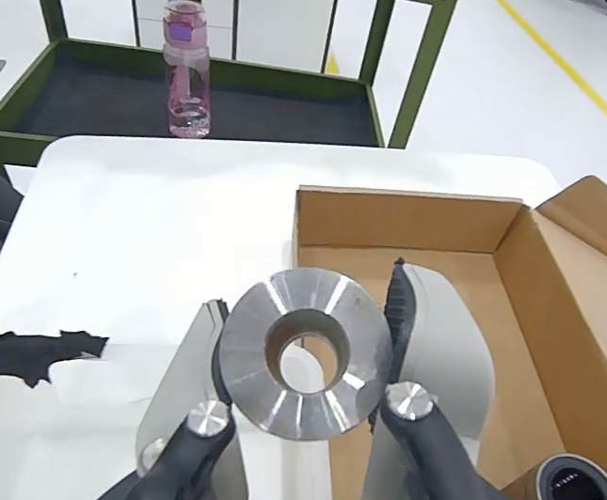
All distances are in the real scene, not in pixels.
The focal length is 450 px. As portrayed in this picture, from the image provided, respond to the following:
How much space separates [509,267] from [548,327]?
0.080 metres

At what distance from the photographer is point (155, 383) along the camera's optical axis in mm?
262

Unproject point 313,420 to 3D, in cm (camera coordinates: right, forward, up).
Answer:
(0.2, 9.9, -3.9)

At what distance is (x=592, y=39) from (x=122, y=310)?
3591mm

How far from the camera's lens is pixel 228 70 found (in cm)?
98.8

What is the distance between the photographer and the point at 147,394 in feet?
0.886

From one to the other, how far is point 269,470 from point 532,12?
365.7 cm

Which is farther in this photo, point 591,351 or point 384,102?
point 384,102

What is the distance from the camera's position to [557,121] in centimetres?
202.8

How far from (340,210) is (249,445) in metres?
0.213

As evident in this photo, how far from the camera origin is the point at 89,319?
36.8cm

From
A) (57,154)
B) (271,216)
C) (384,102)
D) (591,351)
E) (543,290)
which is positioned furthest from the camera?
(384,102)

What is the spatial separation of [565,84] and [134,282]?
2.619 m

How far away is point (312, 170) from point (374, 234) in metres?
0.131

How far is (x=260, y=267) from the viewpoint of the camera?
0.419 m

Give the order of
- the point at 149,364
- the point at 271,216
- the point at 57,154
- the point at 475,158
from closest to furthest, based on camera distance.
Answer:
1. the point at 149,364
2. the point at 271,216
3. the point at 57,154
4. the point at 475,158

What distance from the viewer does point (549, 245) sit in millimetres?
374

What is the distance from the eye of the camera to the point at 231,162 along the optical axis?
0.521 m

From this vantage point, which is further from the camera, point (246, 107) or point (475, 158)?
point (246, 107)

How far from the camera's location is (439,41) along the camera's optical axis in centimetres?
61.5

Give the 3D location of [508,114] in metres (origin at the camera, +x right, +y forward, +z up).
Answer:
(0.900, 2.005, 0.603)

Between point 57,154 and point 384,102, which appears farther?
point 384,102

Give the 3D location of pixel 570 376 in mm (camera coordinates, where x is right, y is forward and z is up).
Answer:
(205, 325, -97)
